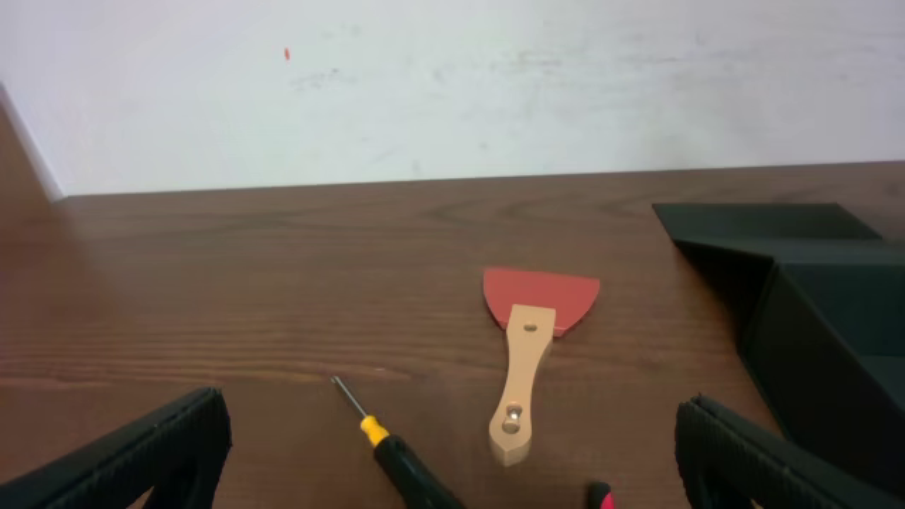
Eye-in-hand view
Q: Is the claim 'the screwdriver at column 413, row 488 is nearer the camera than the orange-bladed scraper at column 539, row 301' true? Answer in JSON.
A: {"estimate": "yes"}
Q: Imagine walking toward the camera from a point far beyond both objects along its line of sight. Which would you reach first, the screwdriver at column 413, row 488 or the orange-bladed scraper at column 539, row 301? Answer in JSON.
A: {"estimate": "the orange-bladed scraper"}
